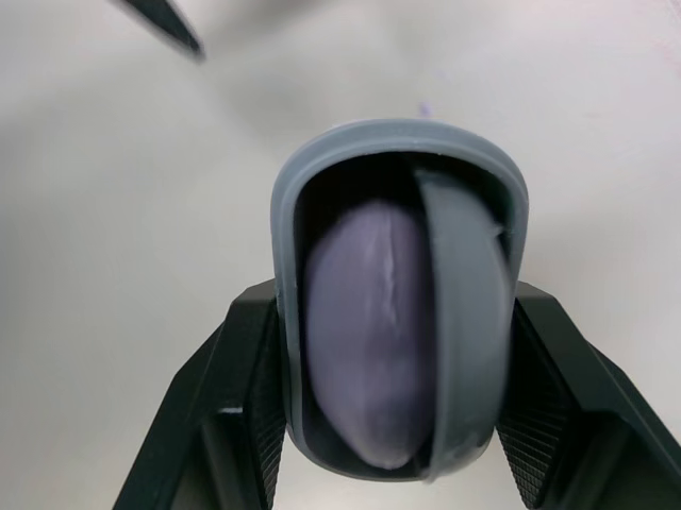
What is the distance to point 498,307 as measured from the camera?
61mm

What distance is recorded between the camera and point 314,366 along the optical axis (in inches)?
2.57

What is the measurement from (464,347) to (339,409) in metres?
0.02

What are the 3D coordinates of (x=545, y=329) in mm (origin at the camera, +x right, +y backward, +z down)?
(31, -64, 11)

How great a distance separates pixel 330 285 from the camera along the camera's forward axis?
62 mm

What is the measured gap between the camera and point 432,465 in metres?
0.06

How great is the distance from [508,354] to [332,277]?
0.099 ft

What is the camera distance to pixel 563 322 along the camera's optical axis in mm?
66

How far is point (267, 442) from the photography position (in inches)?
2.44

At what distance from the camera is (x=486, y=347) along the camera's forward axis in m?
0.06

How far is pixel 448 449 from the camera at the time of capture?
0.202 feet

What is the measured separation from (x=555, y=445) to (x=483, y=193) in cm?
3.9

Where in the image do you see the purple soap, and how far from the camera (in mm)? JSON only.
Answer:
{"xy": [367, 328], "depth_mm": 59}

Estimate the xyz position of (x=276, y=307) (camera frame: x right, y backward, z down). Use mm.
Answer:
(-11, -70, 9)

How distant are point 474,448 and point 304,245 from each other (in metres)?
0.04

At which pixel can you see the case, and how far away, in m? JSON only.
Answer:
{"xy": [399, 149], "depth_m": 0.061}
